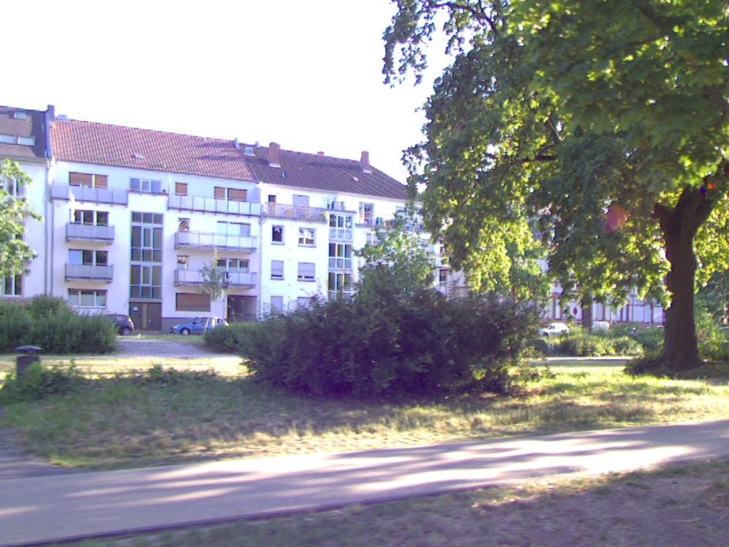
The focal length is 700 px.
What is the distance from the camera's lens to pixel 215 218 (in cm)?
5462

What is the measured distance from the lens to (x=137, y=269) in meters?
51.4

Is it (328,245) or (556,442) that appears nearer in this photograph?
(556,442)

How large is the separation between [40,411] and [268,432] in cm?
259

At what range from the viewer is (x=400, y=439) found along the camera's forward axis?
7.63m

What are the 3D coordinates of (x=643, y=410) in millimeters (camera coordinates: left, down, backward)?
(-4085, 1943, -10486)

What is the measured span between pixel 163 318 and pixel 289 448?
47.7 metres

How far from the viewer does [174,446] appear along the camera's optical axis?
6809 mm

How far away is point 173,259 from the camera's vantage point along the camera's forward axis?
52.9 m

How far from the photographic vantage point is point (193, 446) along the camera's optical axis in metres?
6.86

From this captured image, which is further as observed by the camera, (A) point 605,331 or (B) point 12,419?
(A) point 605,331

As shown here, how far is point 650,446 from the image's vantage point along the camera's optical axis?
7.52 metres

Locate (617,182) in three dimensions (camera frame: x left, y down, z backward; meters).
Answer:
(-4.40, -1.51, -12.75)

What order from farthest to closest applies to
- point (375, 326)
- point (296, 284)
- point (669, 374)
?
point (296, 284)
point (669, 374)
point (375, 326)

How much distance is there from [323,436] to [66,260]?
46863 mm

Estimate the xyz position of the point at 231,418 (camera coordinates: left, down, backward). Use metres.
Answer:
(1.52, 1.58, -7.82)

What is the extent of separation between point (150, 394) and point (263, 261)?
47.8 m

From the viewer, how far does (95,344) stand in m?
25.8

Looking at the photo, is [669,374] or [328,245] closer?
[669,374]

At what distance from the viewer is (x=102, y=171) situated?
51511mm

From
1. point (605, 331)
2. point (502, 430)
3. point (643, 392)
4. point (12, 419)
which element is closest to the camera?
point (12, 419)

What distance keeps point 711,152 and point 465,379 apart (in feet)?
19.2

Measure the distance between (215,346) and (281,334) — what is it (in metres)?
19.5
